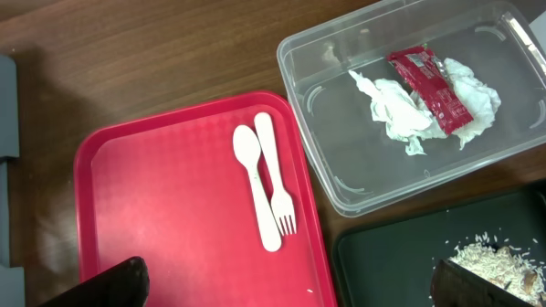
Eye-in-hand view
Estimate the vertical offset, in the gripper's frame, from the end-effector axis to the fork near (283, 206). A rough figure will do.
5 inches down

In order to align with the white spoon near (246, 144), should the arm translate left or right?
left

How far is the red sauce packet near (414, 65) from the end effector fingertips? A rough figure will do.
14 inches

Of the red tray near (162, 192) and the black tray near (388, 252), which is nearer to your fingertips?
the black tray

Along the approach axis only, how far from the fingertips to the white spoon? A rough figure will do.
11 inches

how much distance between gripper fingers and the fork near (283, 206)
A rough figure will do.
11 inches

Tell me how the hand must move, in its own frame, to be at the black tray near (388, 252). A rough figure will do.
4 inches right, 7 inches down, 8 inches forward

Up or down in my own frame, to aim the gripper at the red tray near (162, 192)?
down

